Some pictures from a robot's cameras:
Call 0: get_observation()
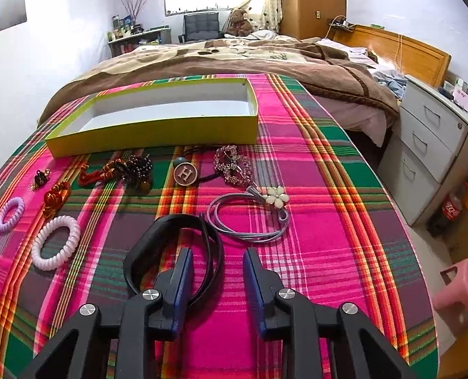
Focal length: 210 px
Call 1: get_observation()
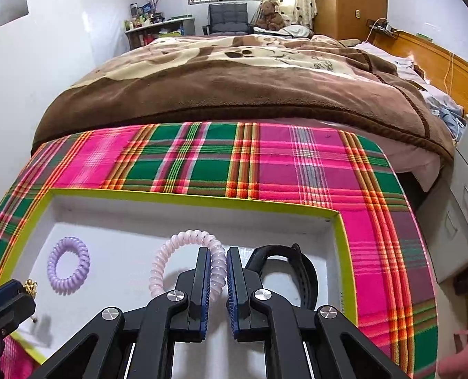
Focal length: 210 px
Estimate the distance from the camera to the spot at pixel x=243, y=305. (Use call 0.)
about 10.6 cm
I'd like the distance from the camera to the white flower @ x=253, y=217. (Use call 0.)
about 15.2 cm
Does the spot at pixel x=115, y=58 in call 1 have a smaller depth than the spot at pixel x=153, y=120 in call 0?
no
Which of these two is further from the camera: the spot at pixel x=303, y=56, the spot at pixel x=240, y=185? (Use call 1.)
the spot at pixel x=303, y=56
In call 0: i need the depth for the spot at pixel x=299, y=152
about 21.0 cm
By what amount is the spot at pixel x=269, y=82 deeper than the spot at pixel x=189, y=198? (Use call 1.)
about 40.9 cm
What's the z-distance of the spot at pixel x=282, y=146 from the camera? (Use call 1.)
about 24.3 cm
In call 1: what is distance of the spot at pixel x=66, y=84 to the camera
about 115.6 cm
